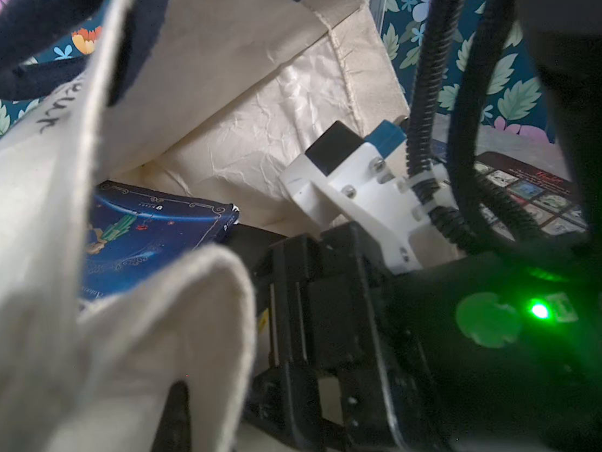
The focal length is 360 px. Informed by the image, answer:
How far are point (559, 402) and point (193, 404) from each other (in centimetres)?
9.3

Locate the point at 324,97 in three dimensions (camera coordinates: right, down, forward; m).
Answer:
(0.013, -0.083, 0.258)

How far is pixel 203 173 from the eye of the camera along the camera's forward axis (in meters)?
0.29

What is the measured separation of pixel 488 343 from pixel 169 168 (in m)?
0.26

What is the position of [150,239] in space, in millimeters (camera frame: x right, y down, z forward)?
(-112, 10, 254)

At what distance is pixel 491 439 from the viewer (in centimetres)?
13.0

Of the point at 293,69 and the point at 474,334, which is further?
the point at 293,69

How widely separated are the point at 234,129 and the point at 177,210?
0.08 m

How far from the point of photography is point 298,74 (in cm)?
25.6

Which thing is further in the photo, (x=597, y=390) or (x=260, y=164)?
(x=260, y=164)

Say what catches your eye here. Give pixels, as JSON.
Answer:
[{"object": "fabric", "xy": [44, 316]}]

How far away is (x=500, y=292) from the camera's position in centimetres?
12.6

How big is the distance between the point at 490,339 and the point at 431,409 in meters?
0.03

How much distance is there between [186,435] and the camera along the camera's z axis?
0.07 metres

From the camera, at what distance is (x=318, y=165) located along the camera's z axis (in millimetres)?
198

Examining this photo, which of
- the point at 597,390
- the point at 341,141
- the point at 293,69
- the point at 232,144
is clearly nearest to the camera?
the point at 597,390

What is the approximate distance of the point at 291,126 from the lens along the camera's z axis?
0.27 m

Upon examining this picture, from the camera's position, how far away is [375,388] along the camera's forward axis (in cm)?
12.0
